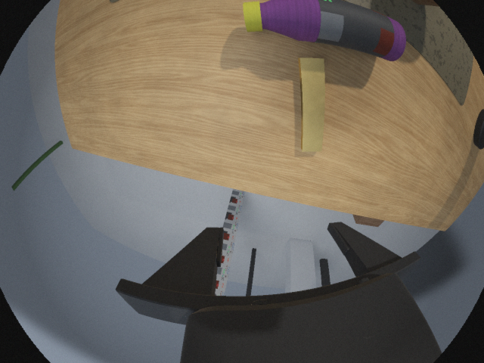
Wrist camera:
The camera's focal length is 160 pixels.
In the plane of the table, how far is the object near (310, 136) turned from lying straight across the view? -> approx. 81°
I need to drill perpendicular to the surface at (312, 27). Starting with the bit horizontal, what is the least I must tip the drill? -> approx. 52°
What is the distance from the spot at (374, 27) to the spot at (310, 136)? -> approx. 13.5 centimeters
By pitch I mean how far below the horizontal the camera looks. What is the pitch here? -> approx. 50°
